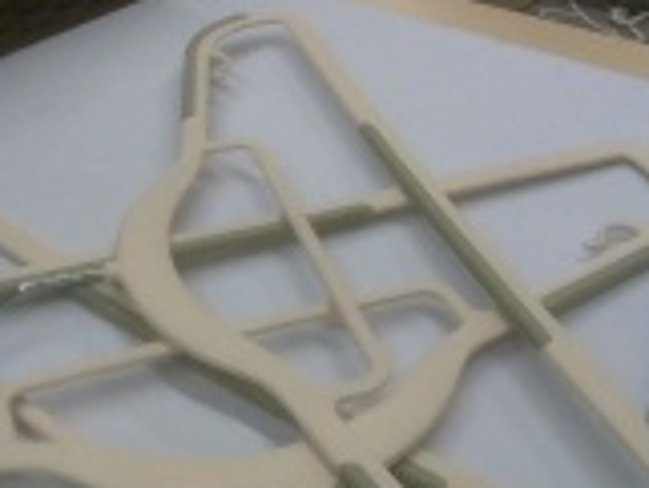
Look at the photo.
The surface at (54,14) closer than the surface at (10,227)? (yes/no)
no
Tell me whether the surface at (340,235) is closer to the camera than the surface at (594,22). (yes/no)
yes
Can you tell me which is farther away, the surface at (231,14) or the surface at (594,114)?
the surface at (231,14)
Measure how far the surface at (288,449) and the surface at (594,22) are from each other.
2183 millimetres
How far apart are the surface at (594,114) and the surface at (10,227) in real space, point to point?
270 millimetres
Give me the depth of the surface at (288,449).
240 millimetres
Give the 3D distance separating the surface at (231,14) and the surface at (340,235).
229 millimetres
